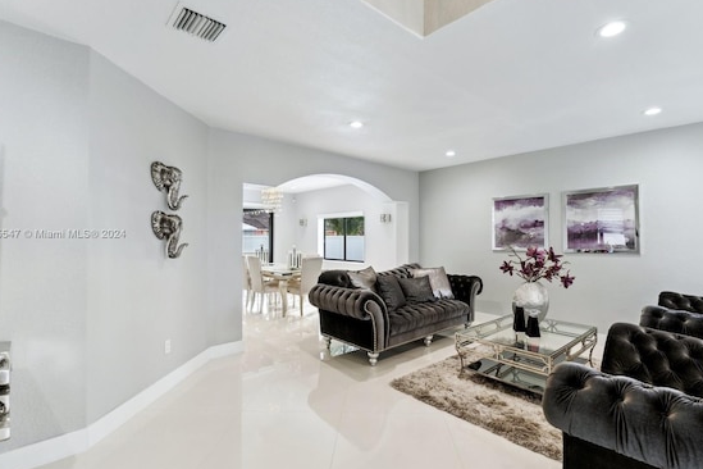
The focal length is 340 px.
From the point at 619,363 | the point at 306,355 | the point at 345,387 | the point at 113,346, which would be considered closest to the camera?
the point at 619,363

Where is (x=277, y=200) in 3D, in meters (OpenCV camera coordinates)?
(-1.52, -0.71, 7.12)

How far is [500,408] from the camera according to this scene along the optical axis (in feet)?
8.49

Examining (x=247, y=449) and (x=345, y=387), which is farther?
(x=345, y=387)

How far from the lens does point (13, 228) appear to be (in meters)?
2.12

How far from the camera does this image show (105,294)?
251cm

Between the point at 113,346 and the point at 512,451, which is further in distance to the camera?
the point at 113,346

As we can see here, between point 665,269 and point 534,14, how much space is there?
12.5 ft

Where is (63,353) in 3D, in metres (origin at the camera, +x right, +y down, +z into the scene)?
(-1.83, 0.76, 2.27)

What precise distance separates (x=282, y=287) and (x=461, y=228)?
3.33 meters

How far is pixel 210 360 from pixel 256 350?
1.70ft

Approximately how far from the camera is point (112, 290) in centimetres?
257

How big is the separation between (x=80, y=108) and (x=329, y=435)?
276cm

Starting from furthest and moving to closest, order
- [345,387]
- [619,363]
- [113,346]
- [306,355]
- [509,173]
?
[509,173]
[306,355]
[345,387]
[113,346]
[619,363]

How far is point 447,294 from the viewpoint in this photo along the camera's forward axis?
4611mm

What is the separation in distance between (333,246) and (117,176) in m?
6.41

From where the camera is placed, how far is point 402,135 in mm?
4224

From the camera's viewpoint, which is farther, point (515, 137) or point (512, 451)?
point (515, 137)

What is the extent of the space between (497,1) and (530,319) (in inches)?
109

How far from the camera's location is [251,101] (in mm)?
3231

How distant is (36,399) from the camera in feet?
7.15

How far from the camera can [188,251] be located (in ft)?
11.7

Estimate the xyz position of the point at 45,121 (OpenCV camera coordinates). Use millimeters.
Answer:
(-1905, -711, 2226)
